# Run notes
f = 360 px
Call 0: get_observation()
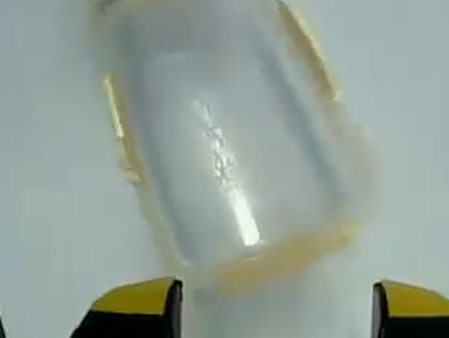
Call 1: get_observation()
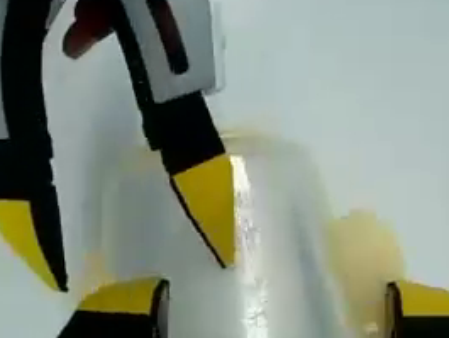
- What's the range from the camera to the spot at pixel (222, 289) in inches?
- 8.5 inches
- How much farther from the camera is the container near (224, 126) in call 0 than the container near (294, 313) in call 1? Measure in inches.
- 1.7 inches
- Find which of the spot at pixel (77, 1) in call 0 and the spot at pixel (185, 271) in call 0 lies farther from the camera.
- the spot at pixel (77, 1) in call 0
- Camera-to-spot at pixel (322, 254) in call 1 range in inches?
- 8.8 inches
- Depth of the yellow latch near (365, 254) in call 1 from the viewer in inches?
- 8.6 inches
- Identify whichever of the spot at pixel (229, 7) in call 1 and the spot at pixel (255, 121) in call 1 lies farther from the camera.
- the spot at pixel (229, 7) in call 1
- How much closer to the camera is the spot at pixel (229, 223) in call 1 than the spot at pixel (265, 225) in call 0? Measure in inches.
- 3.9 inches
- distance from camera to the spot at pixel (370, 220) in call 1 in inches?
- 9.1 inches
